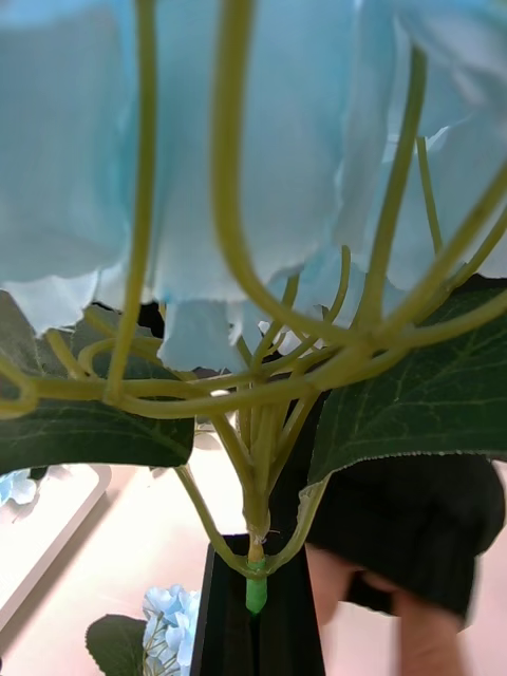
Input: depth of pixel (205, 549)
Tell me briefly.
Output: Around 49.2 cm.
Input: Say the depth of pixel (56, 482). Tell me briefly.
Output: Estimated at 62.6 cm.
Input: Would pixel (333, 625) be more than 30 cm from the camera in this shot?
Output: yes
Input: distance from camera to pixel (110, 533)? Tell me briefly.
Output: Somewhere near 54.4 cm.
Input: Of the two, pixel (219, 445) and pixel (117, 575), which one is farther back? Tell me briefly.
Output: Farther: pixel (219, 445)
